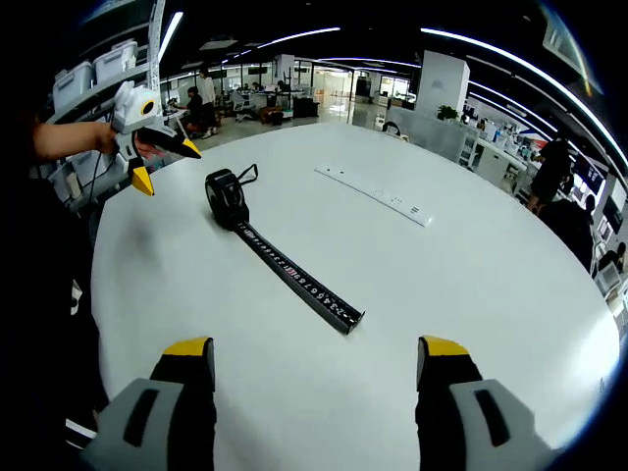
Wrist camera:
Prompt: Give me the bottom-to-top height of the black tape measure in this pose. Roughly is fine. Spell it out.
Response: eighty millimetres

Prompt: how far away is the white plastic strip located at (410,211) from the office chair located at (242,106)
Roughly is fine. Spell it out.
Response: five thousand three hundred four millimetres

